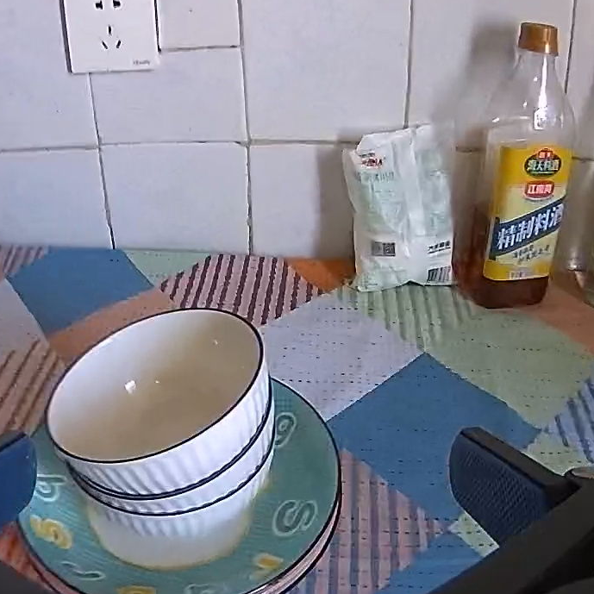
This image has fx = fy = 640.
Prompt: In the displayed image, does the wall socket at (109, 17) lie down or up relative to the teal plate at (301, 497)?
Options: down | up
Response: up

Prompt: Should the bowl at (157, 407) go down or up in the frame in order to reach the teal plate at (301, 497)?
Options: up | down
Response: down

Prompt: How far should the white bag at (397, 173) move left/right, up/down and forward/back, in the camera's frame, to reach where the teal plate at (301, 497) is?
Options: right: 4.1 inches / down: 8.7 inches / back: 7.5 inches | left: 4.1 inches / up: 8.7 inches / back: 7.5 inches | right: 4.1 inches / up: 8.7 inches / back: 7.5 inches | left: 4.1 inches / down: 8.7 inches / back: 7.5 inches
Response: left: 4.1 inches / down: 8.7 inches / back: 7.5 inches

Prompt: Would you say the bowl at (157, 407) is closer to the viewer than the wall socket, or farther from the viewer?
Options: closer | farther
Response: closer

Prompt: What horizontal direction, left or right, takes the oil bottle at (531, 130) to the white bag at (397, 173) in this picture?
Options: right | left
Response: left

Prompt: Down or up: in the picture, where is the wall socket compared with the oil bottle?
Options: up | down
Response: up

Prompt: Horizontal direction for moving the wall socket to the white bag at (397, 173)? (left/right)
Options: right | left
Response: right

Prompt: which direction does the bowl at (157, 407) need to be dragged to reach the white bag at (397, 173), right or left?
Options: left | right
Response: right

